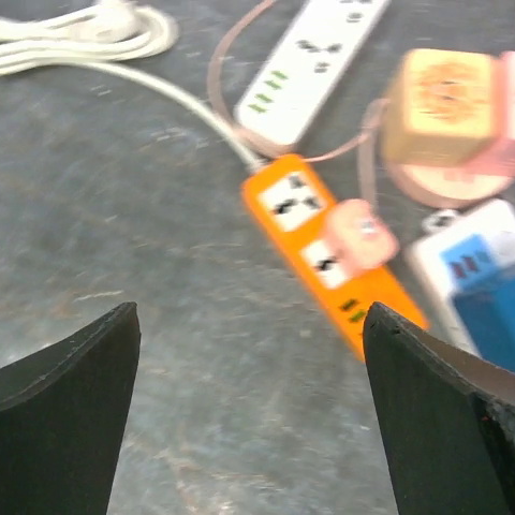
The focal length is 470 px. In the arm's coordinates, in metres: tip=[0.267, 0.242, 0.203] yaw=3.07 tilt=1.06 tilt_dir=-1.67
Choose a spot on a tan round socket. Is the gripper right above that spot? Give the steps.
Tan round socket: at (446, 188)
Spot straight below the gripper: (245, 328)
Offset right in the picture ≈ 0.144 m
Offset up in the picture ≈ 0.099 m
Picture right, in the arm's axes = (cos(yaw), sin(yaw)) = (cos(3.07), sin(3.07)) = (-0.997, 0.072)
Picture up, in the arm's axes = (-sin(yaw), cos(yaw)) = (-0.072, -0.997)
Move = offset right × picture right + offset up × picture up = 0.144 × (-0.997, 0.072) + 0.099 × (-0.072, -0.997) = (-0.151, -0.088) m
New position = tip + move = (0.267, 0.242) + (-0.151, -0.088) = (0.116, 0.154) m
Distance to move = √((-0.151)² + (-0.088)²) = 0.175 m
Lined up (within 0.02 m)? 0.175 ≥ 0.02, so no
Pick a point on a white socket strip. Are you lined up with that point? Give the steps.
White socket strip: at (291, 86)
Spot straight below the gripper: (245, 328)
Offset right in the picture ≈ 0.033 m
Offset up in the picture ≈ 0.175 m
Picture right, in the arm's axes = (cos(yaw), sin(yaw)) = (cos(3.07), sin(3.07)) = (-0.997, 0.072)
Picture up, in the arm's axes = (-sin(yaw), cos(yaw)) = (-0.072, -0.997)
Move = offset right × picture right + offset up × picture up = 0.033 × (-0.997, 0.072) + 0.175 × (-0.072, -0.997) = (-0.046, -0.172) m
New position = tip + move = (0.267, 0.242) + (-0.046, -0.172) = (0.221, 0.070) m
Distance to move = √((-0.046)² + (-0.172)²) = 0.178 m
Lined up (within 0.02 m)? 0.178 ≥ 0.02, so no
